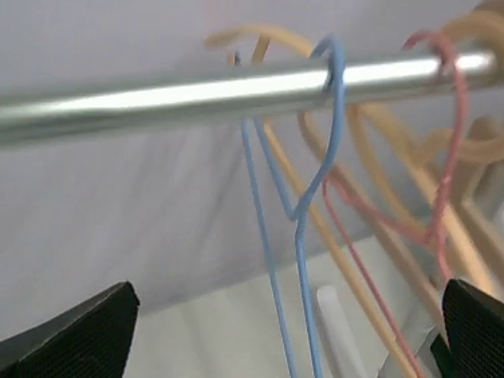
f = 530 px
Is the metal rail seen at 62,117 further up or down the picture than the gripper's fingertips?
The metal rail seen at 62,117 is further up in the picture.
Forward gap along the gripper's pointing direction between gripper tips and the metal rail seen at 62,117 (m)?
It's 0.052 m.
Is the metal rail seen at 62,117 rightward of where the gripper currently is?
no
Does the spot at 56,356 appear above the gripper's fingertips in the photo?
No.
